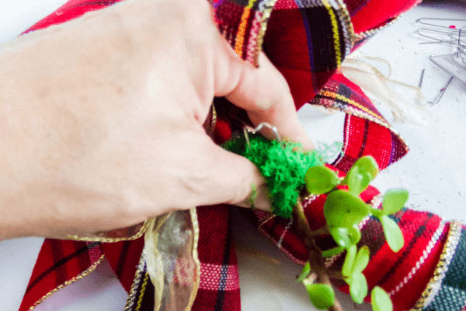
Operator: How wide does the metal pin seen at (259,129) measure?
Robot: ~1.3 cm
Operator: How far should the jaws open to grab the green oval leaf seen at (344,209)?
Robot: ~1.6 cm
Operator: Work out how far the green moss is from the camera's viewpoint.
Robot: ~17.2 cm
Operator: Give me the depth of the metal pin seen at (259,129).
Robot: ~17.8 cm
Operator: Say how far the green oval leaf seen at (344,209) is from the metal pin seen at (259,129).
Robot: ~5.2 cm
